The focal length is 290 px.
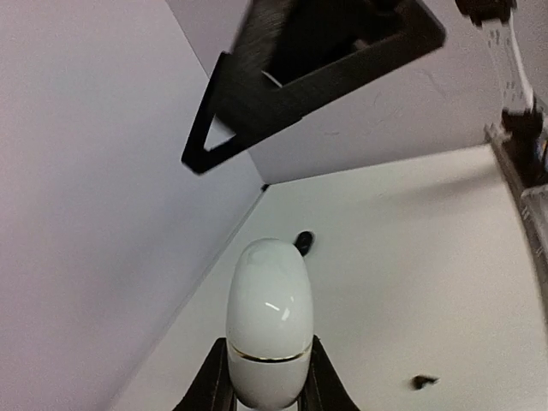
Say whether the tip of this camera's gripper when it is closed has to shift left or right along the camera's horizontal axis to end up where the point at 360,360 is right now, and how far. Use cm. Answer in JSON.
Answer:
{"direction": "right", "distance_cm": 13.3}

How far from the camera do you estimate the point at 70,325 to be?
0.455 meters

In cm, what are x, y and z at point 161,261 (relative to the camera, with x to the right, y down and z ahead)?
(-26.0, 15.2, 68.2)

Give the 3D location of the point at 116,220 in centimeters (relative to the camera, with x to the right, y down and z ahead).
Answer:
(-32.9, 4.4, 58.1)

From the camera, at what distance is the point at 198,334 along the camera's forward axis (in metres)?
0.498

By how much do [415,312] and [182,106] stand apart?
74.7 cm

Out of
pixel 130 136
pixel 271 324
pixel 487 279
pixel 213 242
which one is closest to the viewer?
pixel 271 324

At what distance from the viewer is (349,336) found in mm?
395

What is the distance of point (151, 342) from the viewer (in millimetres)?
509

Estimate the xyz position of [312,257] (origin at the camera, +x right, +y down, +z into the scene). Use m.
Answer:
(0.097, 0.117, 0.589)

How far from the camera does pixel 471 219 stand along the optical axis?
494mm

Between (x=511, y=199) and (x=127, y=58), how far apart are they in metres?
0.951

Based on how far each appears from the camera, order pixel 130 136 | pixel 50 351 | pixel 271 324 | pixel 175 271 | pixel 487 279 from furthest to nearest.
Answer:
pixel 175 271
pixel 130 136
pixel 50 351
pixel 487 279
pixel 271 324

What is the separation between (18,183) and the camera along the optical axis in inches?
15.48

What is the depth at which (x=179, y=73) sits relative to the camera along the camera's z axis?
0.759 metres

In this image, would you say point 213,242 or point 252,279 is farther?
point 213,242

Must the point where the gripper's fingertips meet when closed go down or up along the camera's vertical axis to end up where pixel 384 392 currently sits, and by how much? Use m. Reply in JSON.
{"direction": "down", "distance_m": 0.193}

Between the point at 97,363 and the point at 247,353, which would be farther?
the point at 97,363

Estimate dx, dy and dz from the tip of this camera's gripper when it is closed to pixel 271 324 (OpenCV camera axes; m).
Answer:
(0.002, -0.025, -0.032)

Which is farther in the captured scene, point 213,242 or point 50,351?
point 213,242

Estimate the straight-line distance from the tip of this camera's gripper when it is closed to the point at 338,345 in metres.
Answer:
0.354

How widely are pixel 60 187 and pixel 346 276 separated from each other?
0.571 meters

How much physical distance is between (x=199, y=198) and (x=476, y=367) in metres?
0.755

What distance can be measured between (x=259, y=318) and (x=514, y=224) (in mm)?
605

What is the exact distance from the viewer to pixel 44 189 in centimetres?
44.0

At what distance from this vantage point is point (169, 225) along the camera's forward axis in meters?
0.713

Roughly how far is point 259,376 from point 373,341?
386mm
